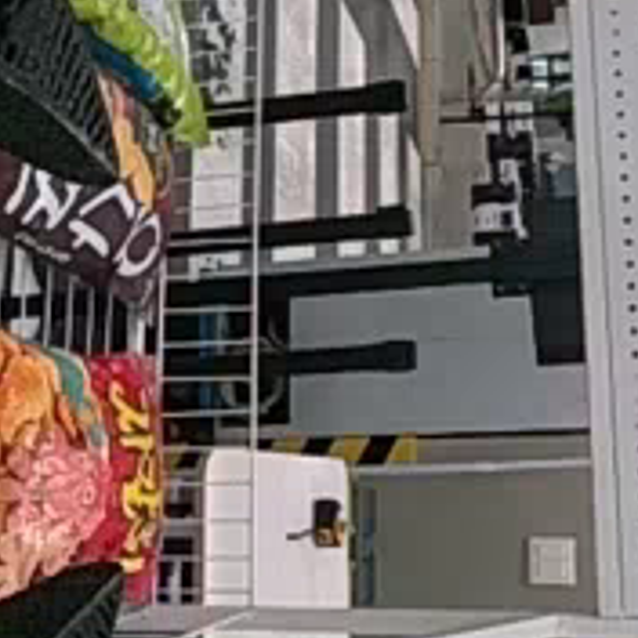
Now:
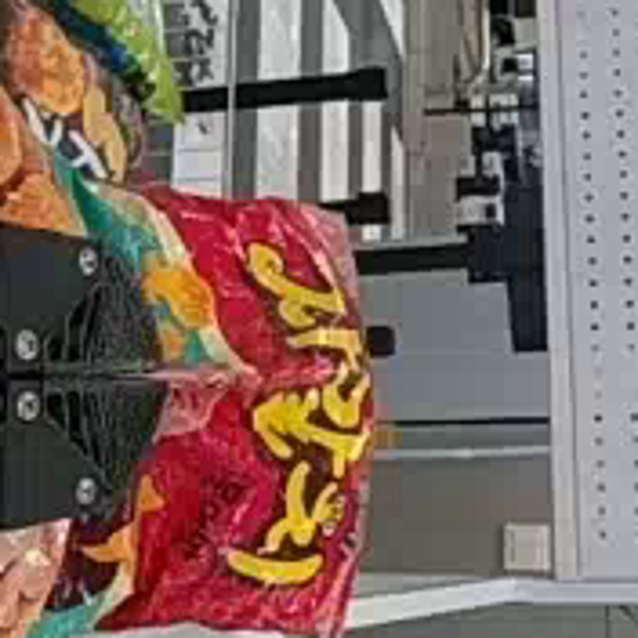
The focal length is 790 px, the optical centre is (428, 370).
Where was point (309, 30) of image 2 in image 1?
[326, 44]
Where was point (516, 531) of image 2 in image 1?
[541, 545]
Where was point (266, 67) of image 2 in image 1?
[283, 82]
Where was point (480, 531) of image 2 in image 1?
[506, 546]
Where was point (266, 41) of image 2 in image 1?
[283, 57]
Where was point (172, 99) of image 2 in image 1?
[198, 125]
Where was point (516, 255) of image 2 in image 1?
[543, 268]
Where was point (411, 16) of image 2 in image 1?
[425, 26]
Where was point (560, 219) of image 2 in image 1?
[597, 233]
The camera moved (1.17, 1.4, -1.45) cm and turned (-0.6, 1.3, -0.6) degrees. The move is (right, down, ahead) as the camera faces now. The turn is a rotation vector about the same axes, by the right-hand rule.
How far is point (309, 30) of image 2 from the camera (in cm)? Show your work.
Match in image 1: (326, 44)
Lens distortion: small
With the camera's turn undone = (326, 44) rotated by (0.6, -1.3, 0.6) degrees = (311, 32)
Parallax in x = 311 - 309 = 2 px, too small to triangulate
Estimated depth ≈ 419.9 cm
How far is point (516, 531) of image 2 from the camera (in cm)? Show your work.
Match in image 1: (541, 545)
Lens distortion: small
With the camera's turn undone = (541, 545) rotated by (0.6, -1.3, 0.6) degrees = (521, 537)
Parallax in y = 537 - 531 = 6 px, too small to triangulate
Estimated depth ≈ 216.4 cm
